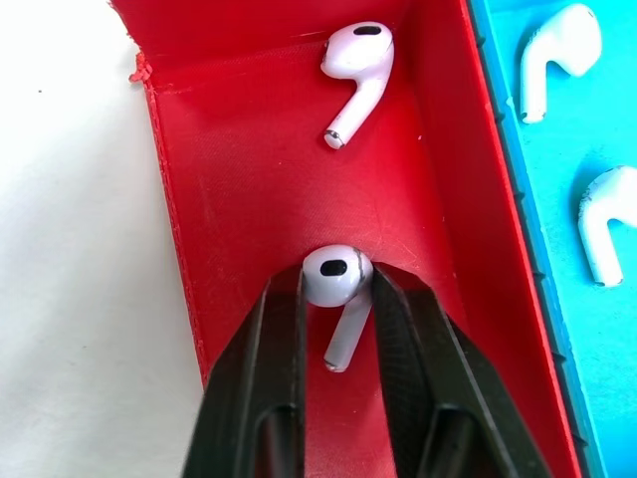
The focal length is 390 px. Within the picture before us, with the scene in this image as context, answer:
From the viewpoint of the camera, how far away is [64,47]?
4.47 inches

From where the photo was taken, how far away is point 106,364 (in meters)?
0.107

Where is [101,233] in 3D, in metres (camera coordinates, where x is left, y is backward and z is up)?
(0.059, -0.109, 0.001)

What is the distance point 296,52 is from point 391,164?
4.2 centimetres

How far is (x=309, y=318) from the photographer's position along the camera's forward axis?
0.108 metres

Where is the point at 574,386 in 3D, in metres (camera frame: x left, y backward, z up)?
(-0.060, -0.090, -0.035)

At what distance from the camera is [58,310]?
10.7 centimetres

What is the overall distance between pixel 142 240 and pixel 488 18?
10.6 centimetres

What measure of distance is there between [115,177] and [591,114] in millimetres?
143

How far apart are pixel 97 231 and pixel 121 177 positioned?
1.7 cm

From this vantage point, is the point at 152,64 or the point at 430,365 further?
the point at 152,64

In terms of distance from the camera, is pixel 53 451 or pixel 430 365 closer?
pixel 430 365

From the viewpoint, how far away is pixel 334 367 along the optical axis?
0.101 meters

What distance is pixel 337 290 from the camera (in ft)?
0.306

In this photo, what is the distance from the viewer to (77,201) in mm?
110

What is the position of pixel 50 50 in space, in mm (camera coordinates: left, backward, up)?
(76, -113, 53)

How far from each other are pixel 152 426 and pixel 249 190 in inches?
2.76

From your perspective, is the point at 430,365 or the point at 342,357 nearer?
the point at 430,365

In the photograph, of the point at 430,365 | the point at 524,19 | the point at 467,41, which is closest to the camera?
the point at 430,365

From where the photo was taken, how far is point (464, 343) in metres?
0.066

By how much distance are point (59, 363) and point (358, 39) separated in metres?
0.118

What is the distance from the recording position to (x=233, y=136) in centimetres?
11.2

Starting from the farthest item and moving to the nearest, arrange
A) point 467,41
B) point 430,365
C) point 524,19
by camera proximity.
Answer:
1. point 524,19
2. point 467,41
3. point 430,365
